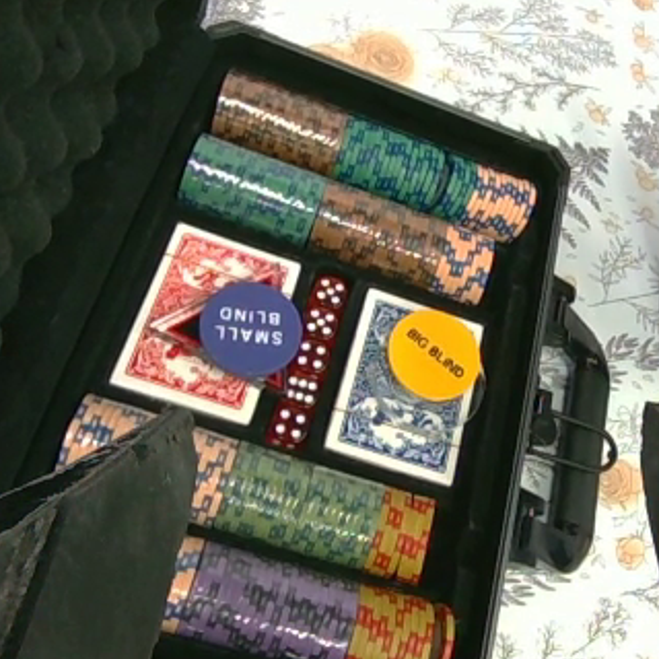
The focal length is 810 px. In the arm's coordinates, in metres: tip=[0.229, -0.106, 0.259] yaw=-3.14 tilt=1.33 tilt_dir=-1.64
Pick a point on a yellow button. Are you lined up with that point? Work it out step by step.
Yellow button: pixel (435, 359)
Spot straight below the gripper: (267, 588)
Error right in the image: about 0.074 m
Error up in the image: about 0.113 m
Image right, in the arm's axes = (cos(yaw), sin(yaw)) = (cos(-3.14), sin(-3.14)) = (-1.000, -0.002)
Image up, in the arm's axes = (-sin(yaw), cos(yaw)) = (0.002, -1.000)
Move = error right * image right + error up * image up = 0.074 * (-1.000, -0.002) + 0.113 * (0.002, -1.000) = (-0.074, -0.113) m
Goal = tip + move = (0.229, -0.106) + (-0.074, -0.113) = (0.155, -0.219) m
Distance to move = sqrt((-0.074)^2 + (-0.113)^2) = 0.135 m
Lined up (within 0.02 m)? 0.135 >= 0.02, so no
